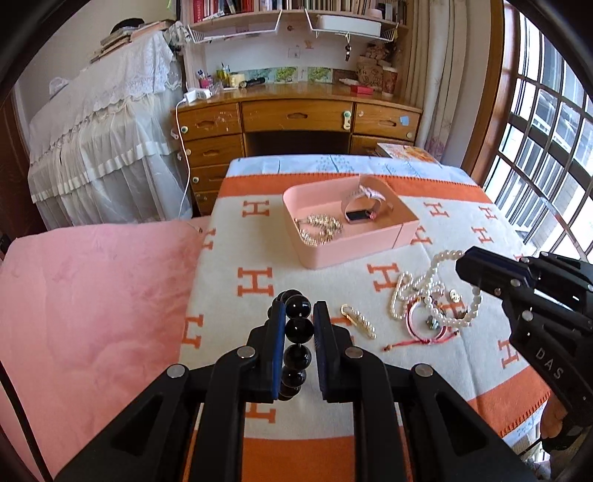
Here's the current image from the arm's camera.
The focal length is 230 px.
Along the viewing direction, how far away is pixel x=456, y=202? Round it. Roughly 41 centimetres.
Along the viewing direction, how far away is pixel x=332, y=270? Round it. Roughly 30 centimetres.
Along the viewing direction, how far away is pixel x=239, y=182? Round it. Roughly 44 centimetres.
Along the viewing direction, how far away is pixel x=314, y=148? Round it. Roughly 118 centimetres.
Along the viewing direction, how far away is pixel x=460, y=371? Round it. Roughly 19 centimetres.
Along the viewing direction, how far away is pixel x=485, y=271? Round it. Roughly 10 centimetres.
